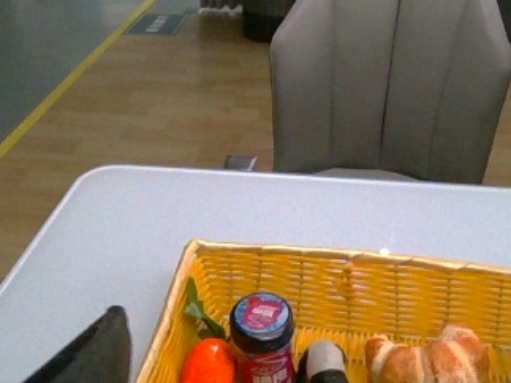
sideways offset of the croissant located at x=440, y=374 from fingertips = 4.2 inches right
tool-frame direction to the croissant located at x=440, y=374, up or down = down
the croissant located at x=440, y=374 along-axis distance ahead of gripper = 10.2 inches
